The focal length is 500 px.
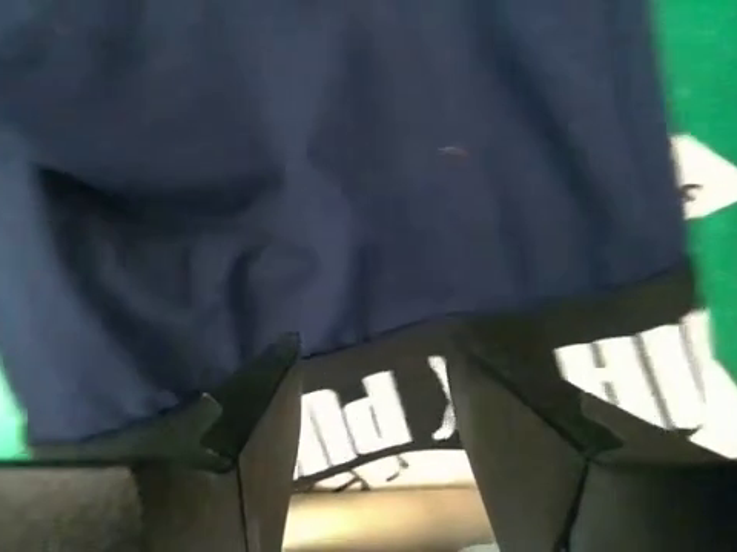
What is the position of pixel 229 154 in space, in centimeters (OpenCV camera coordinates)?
(-3.8, -3.3, 13.4)

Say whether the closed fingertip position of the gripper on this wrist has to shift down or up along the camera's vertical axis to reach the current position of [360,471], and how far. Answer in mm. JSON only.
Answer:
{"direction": "down", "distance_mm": 45}

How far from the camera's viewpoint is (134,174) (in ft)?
0.432

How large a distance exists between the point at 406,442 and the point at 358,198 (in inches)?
3.12

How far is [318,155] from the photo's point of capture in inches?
5.34

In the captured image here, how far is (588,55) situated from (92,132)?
13.2 cm

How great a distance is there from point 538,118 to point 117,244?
0.124m

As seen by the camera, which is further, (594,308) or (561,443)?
(594,308)

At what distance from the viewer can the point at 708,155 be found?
15.3 centimetres

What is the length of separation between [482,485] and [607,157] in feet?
0.322

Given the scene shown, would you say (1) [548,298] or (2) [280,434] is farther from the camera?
(1) [548,298]

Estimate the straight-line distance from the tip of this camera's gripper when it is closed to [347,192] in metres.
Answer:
0.052

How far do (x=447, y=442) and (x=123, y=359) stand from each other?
0.103 metres

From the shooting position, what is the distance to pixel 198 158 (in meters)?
0.133

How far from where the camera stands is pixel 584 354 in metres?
0.159

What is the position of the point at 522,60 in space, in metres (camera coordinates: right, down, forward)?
(0.040, -0.057, 0.135)

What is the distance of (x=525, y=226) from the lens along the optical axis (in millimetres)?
148

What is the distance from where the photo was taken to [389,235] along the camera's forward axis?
145 millimetres

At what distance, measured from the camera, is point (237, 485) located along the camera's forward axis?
0.061 metres

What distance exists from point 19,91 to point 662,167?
6.91 inches

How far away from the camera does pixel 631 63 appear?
0.454 feet

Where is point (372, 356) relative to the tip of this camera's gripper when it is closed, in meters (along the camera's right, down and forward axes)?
(0.001, 0.006, 0.043)

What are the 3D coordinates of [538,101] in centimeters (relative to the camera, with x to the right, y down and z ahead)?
(4.5, -4.7, 13.9)

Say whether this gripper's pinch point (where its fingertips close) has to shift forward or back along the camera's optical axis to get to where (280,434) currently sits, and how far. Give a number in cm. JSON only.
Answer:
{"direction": "back", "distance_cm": 2.6}
